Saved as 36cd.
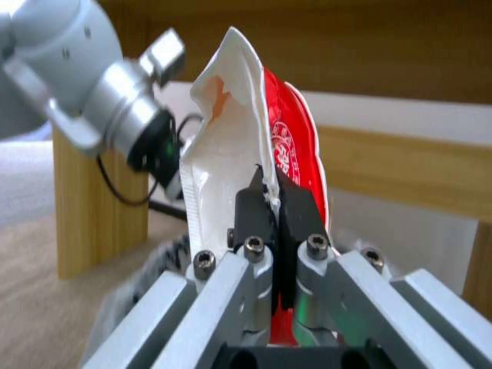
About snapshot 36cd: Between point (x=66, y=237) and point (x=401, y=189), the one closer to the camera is point (x=401, y=189).
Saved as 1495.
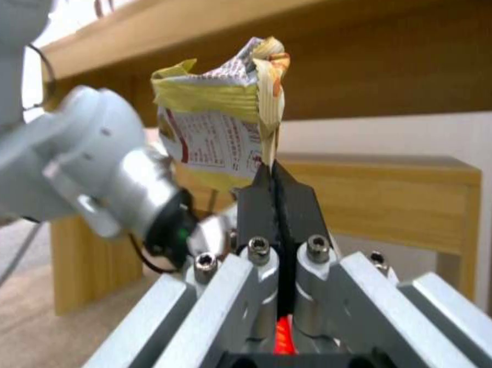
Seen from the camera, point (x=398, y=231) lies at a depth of 398 mm.
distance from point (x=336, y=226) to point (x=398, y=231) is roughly 91 mm
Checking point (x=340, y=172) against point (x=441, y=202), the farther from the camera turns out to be point (x=340, y=172).
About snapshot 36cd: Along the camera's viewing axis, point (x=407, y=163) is 430 mm out.
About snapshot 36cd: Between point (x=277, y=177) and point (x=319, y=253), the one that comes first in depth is point (x=319, y=253).
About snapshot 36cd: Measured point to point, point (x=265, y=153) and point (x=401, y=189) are 407 mm apart.
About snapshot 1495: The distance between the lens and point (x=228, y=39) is 525 mm.
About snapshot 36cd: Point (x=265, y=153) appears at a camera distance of 130 mm.
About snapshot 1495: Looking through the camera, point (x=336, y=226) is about 447 mm away.
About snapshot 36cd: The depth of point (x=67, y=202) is 817 mm.
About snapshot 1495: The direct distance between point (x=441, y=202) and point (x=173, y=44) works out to 520 mm.
